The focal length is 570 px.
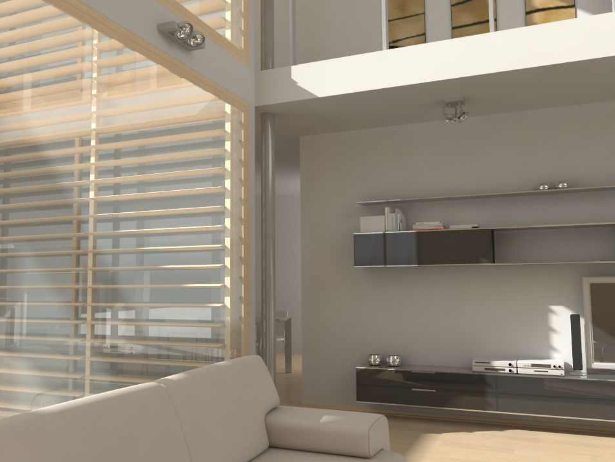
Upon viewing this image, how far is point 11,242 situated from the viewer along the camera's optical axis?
100 inches

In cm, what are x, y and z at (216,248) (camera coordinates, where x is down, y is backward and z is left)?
(12, -418, 66)

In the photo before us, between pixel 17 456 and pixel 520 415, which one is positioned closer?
pixel 17 456

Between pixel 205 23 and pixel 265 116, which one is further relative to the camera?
pixel 265 116

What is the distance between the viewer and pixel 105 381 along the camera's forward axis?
10.0ft

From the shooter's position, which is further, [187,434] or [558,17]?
[558,17]

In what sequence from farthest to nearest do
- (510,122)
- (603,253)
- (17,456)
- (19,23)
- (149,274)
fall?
(510,122) → (603,253) → (149,274) → (19,23) → (17,456)

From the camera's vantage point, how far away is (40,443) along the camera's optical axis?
64.1 inches

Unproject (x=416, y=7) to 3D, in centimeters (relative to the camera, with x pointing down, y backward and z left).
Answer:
(-214, -551, -104)

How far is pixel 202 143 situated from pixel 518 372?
10.1ft

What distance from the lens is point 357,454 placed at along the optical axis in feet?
8.57

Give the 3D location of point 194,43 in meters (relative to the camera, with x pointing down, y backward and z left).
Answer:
(-1.26, -3.85, 0.76)

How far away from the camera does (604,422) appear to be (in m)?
4.67

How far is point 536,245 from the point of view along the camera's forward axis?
496 centimetres

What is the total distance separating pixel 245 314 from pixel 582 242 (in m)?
2.86

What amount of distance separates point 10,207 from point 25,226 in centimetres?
11

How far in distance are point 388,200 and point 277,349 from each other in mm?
5346

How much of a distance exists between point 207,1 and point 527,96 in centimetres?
263

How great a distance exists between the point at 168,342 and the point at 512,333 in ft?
9.79

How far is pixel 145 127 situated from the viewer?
346 cm

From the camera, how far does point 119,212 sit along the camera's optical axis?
322 centimetres

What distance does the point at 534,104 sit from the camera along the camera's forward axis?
4907 millimetres

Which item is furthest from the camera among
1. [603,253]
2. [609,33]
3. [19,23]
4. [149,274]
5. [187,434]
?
[603,253]
